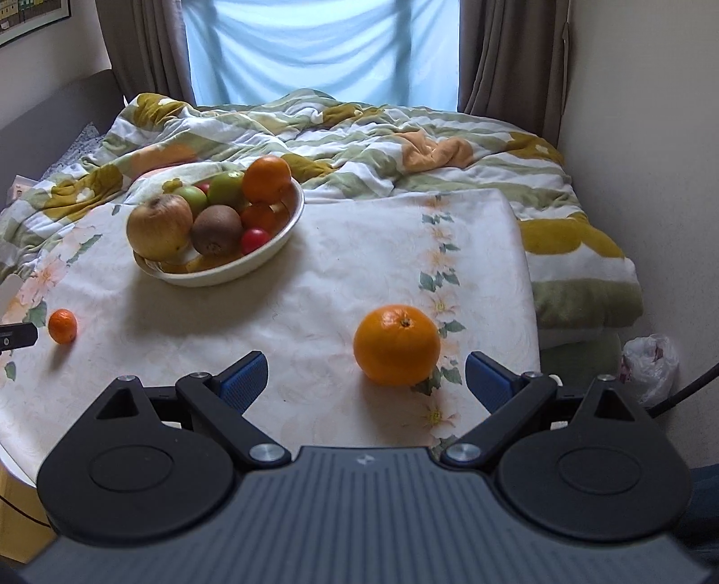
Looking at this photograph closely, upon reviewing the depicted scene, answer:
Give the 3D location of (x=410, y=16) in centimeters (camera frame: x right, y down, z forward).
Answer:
(19.7, -109.4, 108.8)

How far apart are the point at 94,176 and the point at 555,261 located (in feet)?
4.204

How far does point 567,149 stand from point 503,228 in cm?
100.5

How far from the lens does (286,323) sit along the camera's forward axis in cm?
26.7

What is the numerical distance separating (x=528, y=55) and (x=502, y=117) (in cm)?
30.3

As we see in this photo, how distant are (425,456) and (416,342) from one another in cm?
14.8

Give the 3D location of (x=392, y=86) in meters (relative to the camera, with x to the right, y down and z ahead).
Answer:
(0.129, -0.852, 1.327)

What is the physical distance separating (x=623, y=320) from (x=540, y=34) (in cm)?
113.2

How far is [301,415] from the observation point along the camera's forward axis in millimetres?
211

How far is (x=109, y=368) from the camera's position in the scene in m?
0.228

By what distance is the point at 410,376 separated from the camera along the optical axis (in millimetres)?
203

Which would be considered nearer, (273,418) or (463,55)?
(273,418)

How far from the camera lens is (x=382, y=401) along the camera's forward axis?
218 mm

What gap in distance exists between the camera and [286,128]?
3.309 ft

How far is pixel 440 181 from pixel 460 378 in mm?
645

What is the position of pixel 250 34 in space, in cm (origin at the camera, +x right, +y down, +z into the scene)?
(-53.0, -112.6, 119.6)

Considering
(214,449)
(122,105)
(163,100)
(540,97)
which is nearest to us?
(214,449)

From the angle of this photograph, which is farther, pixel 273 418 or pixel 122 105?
pixel 122 105

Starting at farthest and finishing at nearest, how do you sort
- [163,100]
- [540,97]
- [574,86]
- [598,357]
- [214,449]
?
[540,97], [163,100], [574,86], [598,357], [214,449]

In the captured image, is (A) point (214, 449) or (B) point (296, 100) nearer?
(A) point (214, 449)

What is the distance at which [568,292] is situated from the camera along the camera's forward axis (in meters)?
0.426

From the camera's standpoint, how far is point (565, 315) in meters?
0.422

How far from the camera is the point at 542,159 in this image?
83.5 cm
